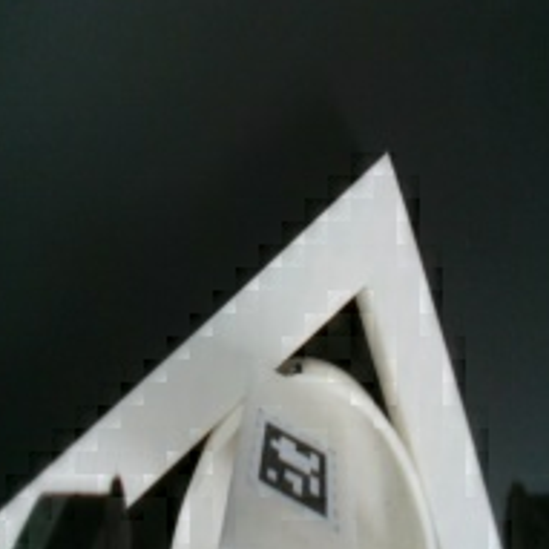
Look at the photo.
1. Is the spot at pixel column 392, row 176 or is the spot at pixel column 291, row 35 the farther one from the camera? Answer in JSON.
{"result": "spot at pixel column 291, row 35"}
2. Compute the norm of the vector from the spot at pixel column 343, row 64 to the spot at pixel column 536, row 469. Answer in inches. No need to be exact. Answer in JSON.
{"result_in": 5}
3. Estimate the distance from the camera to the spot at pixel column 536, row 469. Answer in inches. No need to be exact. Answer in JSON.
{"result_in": 8}
